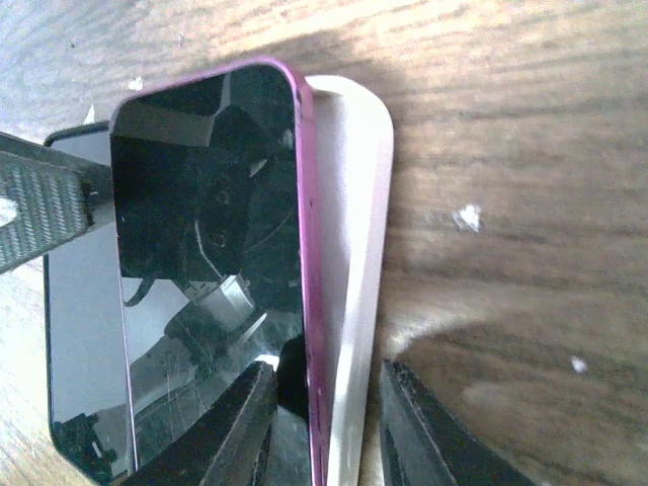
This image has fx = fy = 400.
closer one (the phone at (203, 203), the surface at (478, 181)) ... the surface at (478, 181)
line length the surface at (35, 76) to the case wall at (354, 203) ... 22cm
line length the surface at (157, 436) to the phone at (203, 203) ... 7cm
d_depth(the surface at (157, 436), the surface at (433, 305)) ... 3cm
the case wall at (354, 203) depth ... 9cm
depth of the surface at (35, 76) ... 21cm
est. distance the surface at (299, 119) to the surface at (433, 305) ... 5cm
the surface at (299, 119) distance from lens ... 9cm
